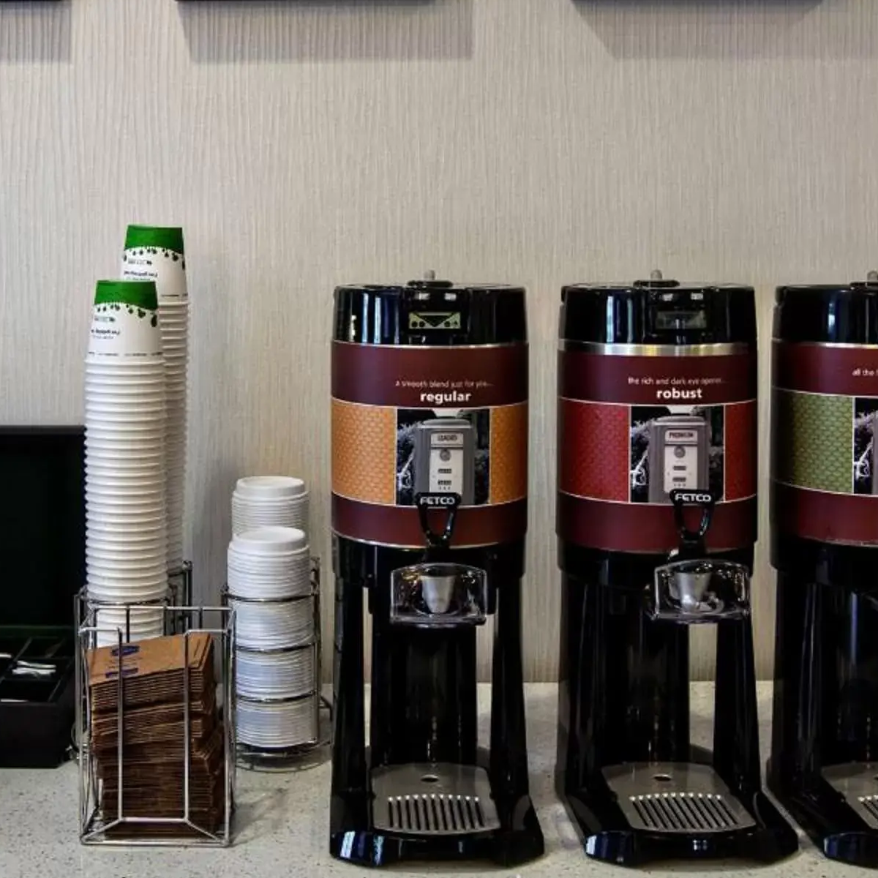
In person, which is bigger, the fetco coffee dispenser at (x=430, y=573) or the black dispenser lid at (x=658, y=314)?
Looks like the fetco coffee dispenser.

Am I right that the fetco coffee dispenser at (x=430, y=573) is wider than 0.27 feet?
yes

